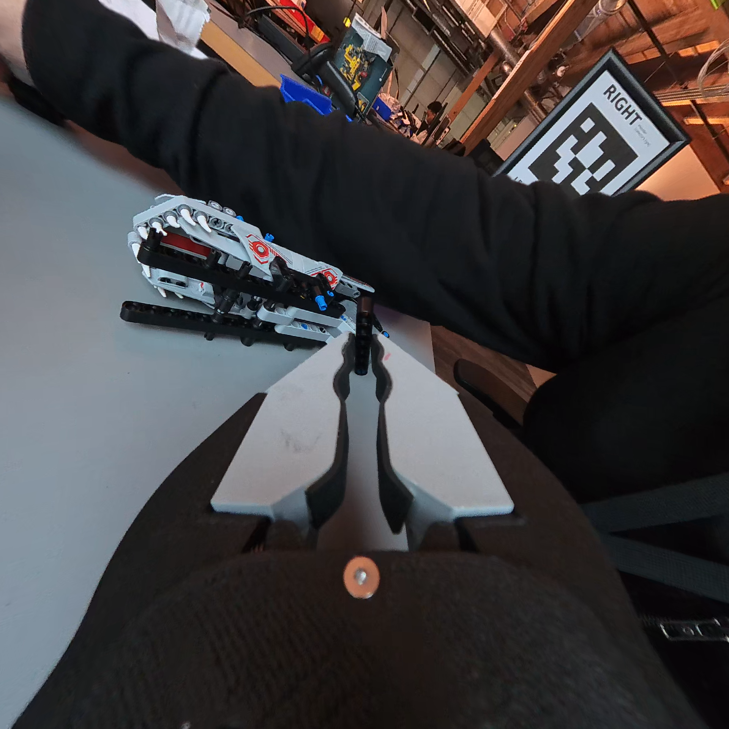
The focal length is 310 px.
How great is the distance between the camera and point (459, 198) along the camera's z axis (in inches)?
9.59

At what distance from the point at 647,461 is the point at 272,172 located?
340 millimetres

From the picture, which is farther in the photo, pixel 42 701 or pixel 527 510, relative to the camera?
pixel 527 510

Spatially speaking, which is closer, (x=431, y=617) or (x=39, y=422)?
(x=431, y=617)

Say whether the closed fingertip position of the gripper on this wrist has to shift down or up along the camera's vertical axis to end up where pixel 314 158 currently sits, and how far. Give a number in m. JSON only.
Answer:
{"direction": "up", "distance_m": 0.134}

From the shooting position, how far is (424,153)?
242 millimetres

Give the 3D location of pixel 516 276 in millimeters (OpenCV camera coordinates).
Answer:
(129, -74, 259)

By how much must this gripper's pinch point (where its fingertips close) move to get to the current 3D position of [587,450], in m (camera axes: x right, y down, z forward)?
(0.179, 0.084, 0.094)

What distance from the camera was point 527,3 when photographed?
4.949m

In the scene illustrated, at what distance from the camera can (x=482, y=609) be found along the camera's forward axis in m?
0.046

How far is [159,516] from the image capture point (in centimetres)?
6.2

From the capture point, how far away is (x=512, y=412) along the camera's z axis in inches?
20.39

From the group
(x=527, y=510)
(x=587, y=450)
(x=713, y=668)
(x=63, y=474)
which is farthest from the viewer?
(x=587, y=450)

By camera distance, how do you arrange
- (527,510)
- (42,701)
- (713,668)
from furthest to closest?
(713,668) > (527,510) > (42,701)

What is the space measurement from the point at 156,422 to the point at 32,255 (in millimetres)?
108

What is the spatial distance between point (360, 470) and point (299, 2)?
6.142 m

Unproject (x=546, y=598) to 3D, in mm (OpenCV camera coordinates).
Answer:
(29, 37, 48)

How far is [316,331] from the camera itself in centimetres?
22.1

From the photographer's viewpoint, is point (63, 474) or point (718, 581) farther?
point (718, 581)

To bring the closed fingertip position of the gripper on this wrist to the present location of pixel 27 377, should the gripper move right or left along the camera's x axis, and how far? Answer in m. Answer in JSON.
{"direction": "left", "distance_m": 0.135}

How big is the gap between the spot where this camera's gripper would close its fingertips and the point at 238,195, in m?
0.160

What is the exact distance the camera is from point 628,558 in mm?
200

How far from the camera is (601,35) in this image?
404.8cm

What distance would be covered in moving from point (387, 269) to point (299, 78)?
75.6 centimetres

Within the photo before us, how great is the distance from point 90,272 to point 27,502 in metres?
0.123

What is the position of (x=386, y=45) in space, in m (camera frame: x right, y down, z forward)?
(0.050, -0.728, 0.698)

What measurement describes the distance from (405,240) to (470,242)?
5.3 cm
